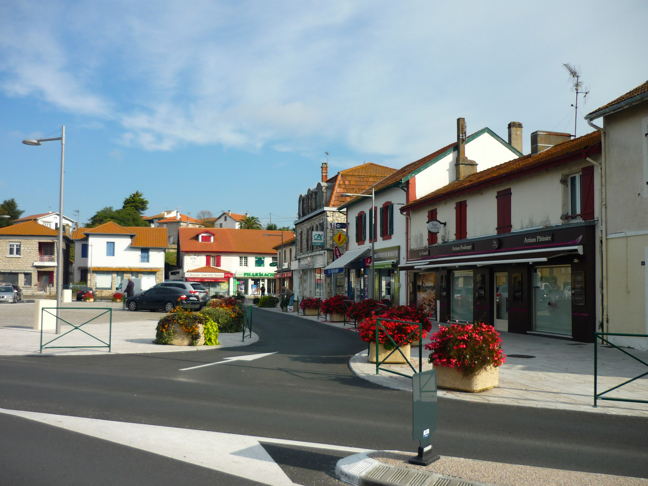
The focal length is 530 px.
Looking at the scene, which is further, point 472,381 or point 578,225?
point 578,225

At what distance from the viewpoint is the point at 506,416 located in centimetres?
708

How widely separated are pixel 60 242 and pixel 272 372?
11492 millimetres

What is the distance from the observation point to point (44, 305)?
17.3 m

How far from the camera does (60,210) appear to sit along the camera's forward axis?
722 inches

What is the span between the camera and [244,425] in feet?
20.9

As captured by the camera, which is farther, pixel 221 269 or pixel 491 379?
pixel 221 269

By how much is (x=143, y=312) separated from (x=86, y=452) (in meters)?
25.8

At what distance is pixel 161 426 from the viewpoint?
20.4ft

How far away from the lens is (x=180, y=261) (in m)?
67.4

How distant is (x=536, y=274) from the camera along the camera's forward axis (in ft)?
57.1

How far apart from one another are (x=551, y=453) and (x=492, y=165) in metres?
23.8

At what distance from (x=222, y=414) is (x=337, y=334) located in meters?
12.0

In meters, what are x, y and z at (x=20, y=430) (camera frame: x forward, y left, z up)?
(5.90, 3.39, -2.10)

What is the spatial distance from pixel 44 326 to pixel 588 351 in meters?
16.2

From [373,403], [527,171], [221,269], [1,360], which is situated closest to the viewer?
[373,403]

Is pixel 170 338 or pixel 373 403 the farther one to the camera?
pixel 170 338

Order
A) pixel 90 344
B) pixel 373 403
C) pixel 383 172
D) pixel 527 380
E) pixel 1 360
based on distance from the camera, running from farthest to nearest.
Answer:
pixel 383 172 → pixel 90 344 → pixel 1 360 → pixel 527 380 → pixel 373 403

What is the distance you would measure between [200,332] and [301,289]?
3240 centimetres

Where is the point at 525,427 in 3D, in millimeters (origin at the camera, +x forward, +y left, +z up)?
(6480, -2470, -2265)

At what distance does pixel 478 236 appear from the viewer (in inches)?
816

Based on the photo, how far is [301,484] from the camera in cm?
442

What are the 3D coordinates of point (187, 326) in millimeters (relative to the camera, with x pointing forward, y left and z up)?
(14516, 3739, -2305)
